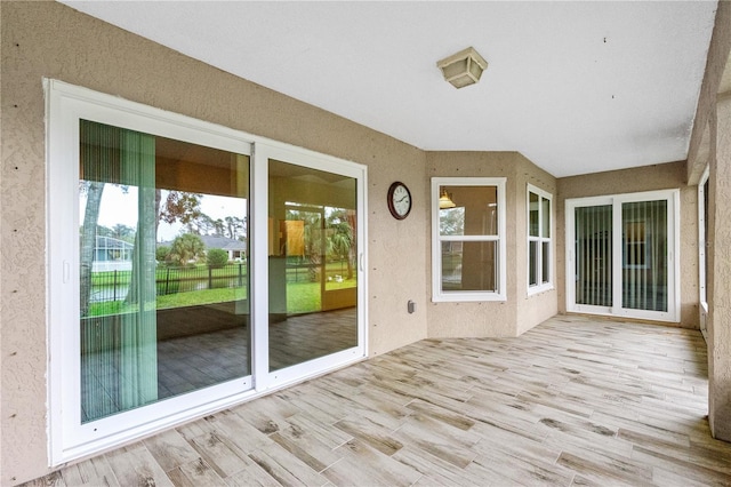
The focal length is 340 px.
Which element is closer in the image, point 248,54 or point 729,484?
point 729,484

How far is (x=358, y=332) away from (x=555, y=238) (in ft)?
14.1

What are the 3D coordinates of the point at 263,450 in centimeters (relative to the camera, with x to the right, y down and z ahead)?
(-60, 121, 201)

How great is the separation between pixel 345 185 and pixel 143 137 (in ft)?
5.85

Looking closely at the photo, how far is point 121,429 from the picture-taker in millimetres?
2062

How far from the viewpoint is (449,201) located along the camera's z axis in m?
4.57

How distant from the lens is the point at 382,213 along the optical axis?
384cm

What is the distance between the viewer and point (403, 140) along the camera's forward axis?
410cm

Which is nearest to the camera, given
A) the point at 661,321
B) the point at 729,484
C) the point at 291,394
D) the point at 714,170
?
the point at 729,484

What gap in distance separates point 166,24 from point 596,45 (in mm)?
2668

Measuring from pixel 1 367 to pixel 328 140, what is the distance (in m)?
2.67

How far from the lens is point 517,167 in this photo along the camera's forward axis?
4.57 m

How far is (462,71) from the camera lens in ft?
7.73

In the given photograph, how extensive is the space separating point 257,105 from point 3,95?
143 centimetres

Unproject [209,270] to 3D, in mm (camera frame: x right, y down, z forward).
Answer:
(-1133, 195, 2490)

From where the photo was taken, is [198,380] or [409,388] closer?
[198,380]

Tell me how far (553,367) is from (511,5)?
3083 millimetres

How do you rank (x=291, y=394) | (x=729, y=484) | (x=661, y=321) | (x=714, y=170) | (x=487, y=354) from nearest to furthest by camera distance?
1. (x=729, y=484)
2. (x=714, y=170)
3. (x=291, y=394)
4. (x=487, y=354)
5. (x=661, y=321)

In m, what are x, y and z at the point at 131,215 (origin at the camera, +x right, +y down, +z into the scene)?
(-1.46, -0.18, 2.15)

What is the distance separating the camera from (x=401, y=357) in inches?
145

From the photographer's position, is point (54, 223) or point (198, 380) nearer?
point (54, 223)

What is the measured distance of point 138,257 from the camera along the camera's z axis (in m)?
2.18

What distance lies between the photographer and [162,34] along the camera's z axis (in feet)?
6.96
